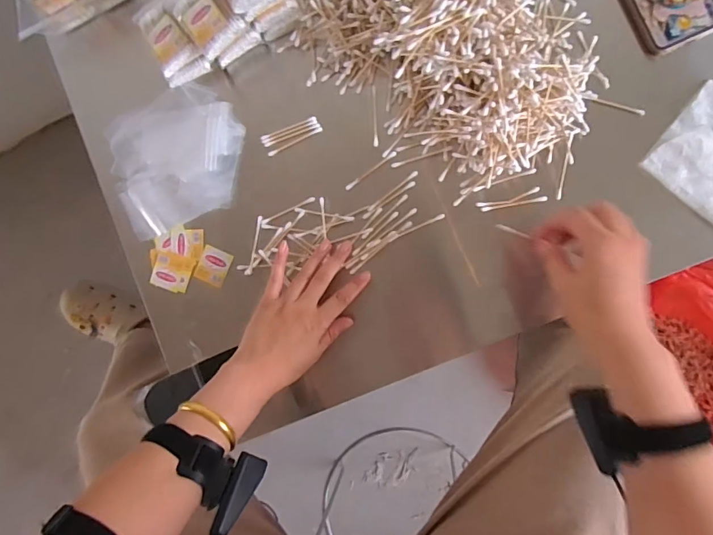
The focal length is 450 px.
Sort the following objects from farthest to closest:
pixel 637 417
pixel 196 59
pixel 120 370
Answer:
pixel 120 370, pixel 196 59, pixel 637 417

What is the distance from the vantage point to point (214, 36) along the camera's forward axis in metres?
0.502

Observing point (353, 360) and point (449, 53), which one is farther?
point (353, 360)

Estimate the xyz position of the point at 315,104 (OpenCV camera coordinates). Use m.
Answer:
(-0.049, -0.196, 0.546)

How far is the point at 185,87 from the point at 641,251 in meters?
0.528

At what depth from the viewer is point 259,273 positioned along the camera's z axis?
546 mm

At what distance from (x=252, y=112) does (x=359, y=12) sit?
16.8 cm

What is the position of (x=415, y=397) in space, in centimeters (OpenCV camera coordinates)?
(12.7, 27.8, 97.6)

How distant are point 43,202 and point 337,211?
45.10 inches

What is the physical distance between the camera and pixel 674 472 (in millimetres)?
312

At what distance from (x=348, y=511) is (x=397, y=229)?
27.55 inches

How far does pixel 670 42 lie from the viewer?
0.483 metres

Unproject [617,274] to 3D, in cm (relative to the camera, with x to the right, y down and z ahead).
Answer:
(21.1, 0.5, 36.7)

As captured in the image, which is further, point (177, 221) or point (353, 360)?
point (353, 360)

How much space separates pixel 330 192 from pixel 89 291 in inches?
24.72

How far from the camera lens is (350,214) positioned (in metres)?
0.536

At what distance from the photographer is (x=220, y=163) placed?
54.8 centimetres

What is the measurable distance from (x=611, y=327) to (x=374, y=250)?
0.846 feet

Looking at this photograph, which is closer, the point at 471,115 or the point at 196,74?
the point at 471,115

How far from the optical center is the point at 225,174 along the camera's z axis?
0.551m

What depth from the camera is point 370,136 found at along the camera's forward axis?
1.751 ft

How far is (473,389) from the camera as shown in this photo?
38.09 inches

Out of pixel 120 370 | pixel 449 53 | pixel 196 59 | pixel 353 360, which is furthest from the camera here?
pixel 353 360
